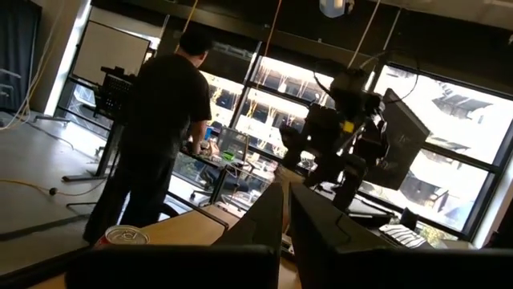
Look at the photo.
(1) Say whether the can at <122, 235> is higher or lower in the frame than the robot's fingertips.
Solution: lower
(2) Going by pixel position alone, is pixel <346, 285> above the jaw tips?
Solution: no
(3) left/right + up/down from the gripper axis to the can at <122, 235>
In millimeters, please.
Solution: 187 left and 165 down
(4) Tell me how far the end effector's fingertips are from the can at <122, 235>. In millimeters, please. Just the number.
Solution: 305
